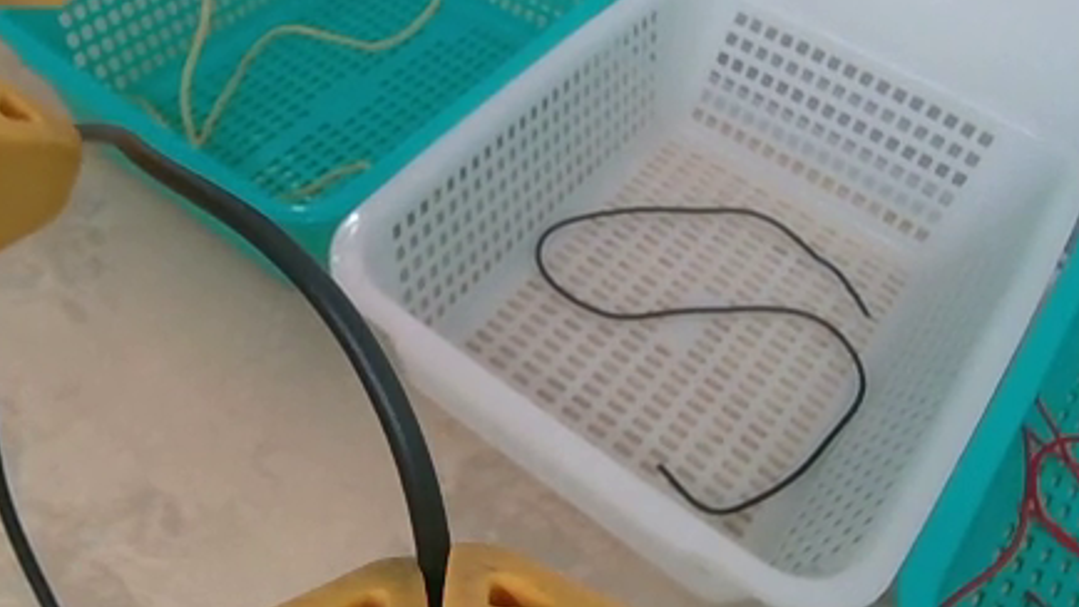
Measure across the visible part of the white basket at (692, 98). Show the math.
Actual size ≈ 26.7 cm
Edges: (438, 141), (978, 418)
Apparent size = √((978 − 438)² + (418 − 141)²) = 607 px
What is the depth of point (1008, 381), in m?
0.414
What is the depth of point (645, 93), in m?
0.621
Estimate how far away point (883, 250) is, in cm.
59.4
